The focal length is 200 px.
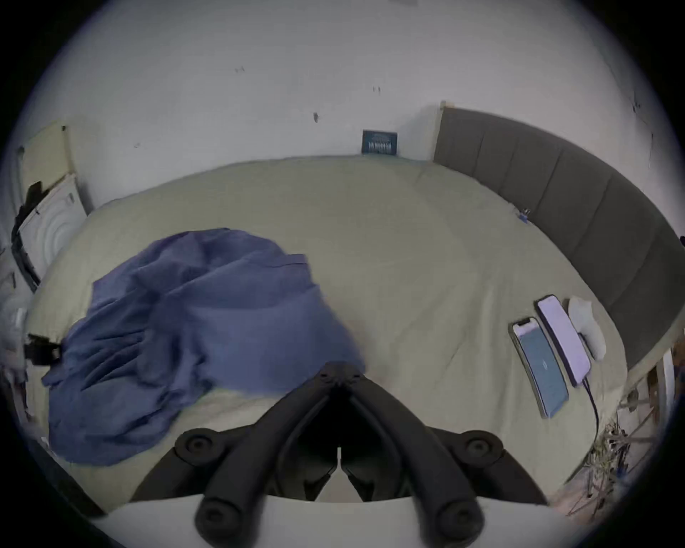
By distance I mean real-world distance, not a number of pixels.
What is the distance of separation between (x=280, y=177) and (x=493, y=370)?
1.781 feet

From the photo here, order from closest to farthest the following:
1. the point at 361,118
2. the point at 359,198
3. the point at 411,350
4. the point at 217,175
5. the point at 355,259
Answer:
the point at 411,350 → the point at 355,259 → the point at 359,198 → the point at 217,175 → the point at 361,118

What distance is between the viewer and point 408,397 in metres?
0.141

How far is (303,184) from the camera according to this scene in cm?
41.5

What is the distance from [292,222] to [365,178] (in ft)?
0.788

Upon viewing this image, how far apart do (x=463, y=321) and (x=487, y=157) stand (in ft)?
1.977

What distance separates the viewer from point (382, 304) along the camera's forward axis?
0.204m

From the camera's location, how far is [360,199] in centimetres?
36.0

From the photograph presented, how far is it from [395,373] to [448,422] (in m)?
0.067

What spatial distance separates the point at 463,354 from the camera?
16.6 cm

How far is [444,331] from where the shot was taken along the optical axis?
0.600 feet

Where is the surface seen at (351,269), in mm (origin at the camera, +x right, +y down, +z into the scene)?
(10, -5, 235)

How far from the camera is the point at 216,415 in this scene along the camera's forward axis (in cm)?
11.8

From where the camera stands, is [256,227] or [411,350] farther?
[256,227]

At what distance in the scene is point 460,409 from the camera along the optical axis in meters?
0.130

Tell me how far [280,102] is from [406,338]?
0.936 metres

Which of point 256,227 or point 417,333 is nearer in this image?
point 417,333

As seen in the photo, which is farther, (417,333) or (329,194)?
(329,194)

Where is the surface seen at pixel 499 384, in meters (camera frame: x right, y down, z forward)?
(0.155, 0.108, 0.141)

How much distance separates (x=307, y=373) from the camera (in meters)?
0.151

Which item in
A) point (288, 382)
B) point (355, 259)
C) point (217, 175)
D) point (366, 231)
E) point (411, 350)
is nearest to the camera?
point (288, 382)

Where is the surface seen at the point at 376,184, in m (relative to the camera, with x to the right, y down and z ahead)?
(0.074, -0.198, 0.416)

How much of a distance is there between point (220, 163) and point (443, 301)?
84.3cm
